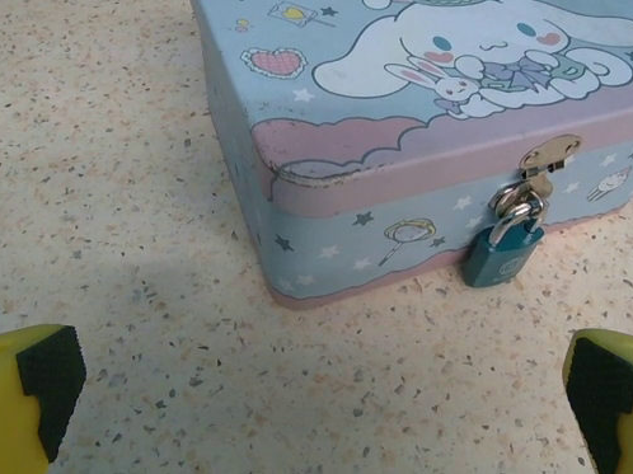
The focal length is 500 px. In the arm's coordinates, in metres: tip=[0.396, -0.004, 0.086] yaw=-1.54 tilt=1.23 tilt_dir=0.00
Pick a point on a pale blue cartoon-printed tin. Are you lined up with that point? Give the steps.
Pale blue cartoon-printed tin: at (387, 70)
Where the gripper would land, going straight down: (299, 457)
Error right in the image ≈ 0.021 m
Error up in the image ≈ 0.092 m
Image right, in the arm's axes = (cos(yaw), sin(yaw)) = (cos(-1.54), sin(-1.54)) = (0.031, -1.000)
Image up, in the arm's axes = (-sin(yaw), cos(yaw)) = (1.000, 0.031)
Move = error right × image right + error up × image up = 0.021 × (0.031, -1.000) + 0.092 × (1.000, 0.031) = (0.093, -0.018) m
Goal = tip + move = (0.396, -0.004) + (0.093, -0.018) = (0.489, -0.022) m
Distance to move = √(0.093² + (-0.018)²) = 0.095 m
Lined up (within 0.02 m)? 0.095 ≥ 0.02, so no
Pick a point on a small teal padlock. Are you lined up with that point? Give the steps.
Small teal padlock: at (503, 248)
Where the gripper would land, going straight down: (299, 457)
Error right in the image ≈ 0.069 m
Error up in the image ≈ 0.062 m
Image right, in the arm's axes = (cos(yaw), sin(yaw)) = (cos(-1.54), sin(-1.54)) = (0.031, -1.000)
Image up, in the arm's axes = (-sin(yaw), cos(yaw)) = (1.000, 0.031)
Move = error right × image right + error up × image up = 0.069 × (0.031, -1.000) + 0.062 × (1.000, 0.031) = (0.064, -0.067) m
Goal = tip + move = (0.396, -0.004) + (0.064, -0.067) = (0.460, -0.071) m
Distance to move = √(0.064² + (-0.067)²) = 0.093 m
Lined up (within 0.02 m)? 0.093 ≥ 0.02, so no
